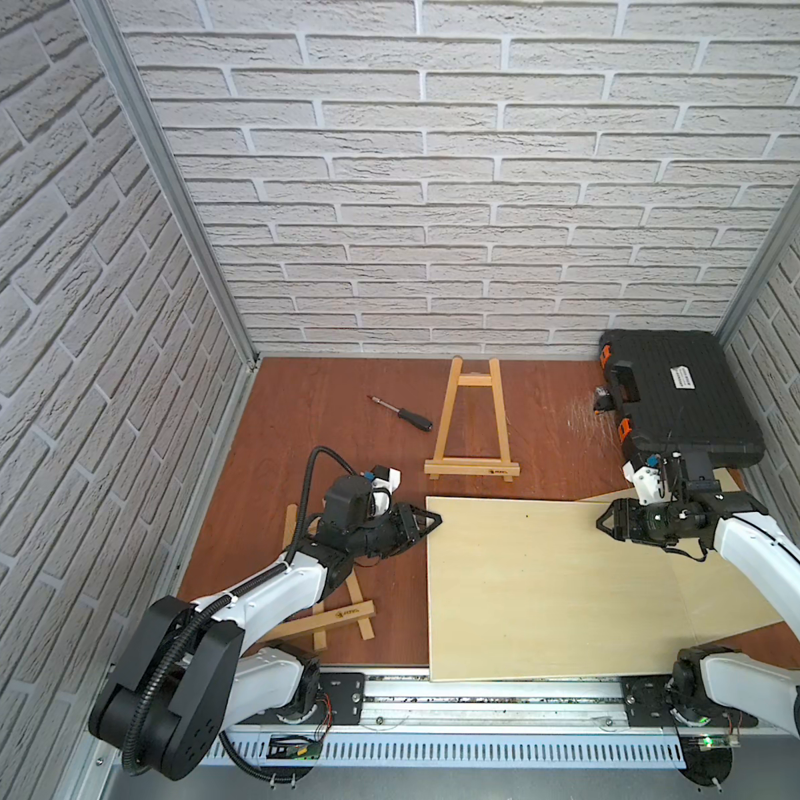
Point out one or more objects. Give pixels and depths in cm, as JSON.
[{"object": "small black orange tool", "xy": [603, 402], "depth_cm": 113.1}, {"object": "black screwdriver", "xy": [419, 422], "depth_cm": 109.0}]
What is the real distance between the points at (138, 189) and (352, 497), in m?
0.663
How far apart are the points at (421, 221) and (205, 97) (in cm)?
41.8
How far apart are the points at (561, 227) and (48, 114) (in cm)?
84.2
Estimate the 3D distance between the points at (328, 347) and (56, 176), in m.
0.657
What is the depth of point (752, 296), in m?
1.081
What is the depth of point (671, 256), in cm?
105.6
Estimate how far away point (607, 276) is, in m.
1.098
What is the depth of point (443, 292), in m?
1.127
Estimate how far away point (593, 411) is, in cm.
112.3
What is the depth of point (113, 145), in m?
0.774
